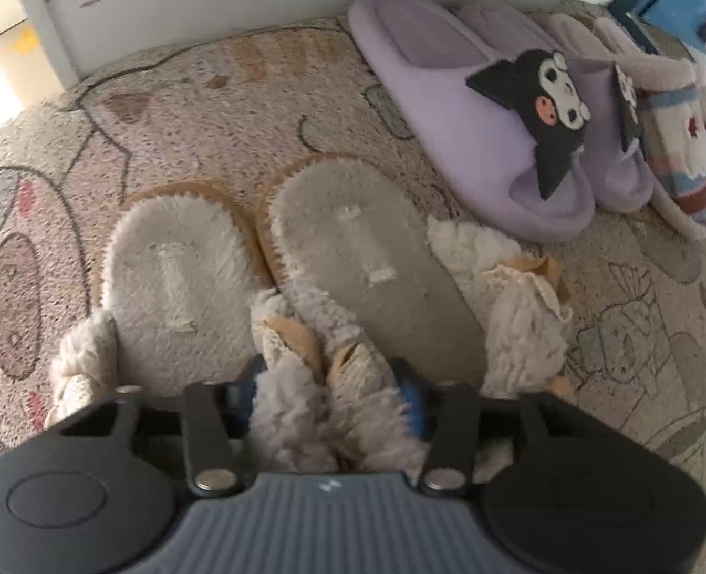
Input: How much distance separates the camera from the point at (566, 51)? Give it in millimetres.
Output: 285
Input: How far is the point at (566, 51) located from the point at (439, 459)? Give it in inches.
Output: 15.1
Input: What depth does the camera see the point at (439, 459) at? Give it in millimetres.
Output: 71
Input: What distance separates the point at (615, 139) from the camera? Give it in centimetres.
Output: 21.5
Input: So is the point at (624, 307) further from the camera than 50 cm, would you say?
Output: No
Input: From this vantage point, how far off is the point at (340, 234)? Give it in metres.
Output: 0.182
